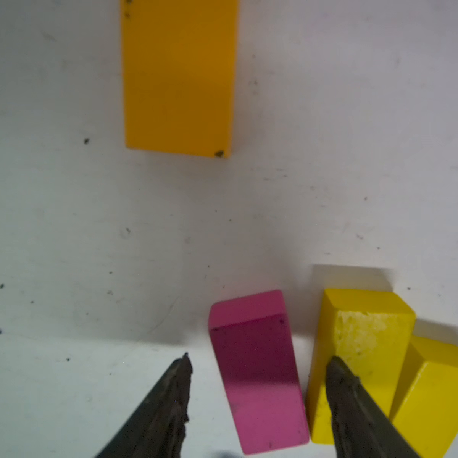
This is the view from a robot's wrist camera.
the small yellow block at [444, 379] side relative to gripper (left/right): right
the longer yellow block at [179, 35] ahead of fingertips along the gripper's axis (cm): 1.7
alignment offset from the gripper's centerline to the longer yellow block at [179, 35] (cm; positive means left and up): (2.0, 9.9)
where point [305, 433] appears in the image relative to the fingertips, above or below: below
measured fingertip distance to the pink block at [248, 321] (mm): 19
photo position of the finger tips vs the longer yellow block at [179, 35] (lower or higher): lower
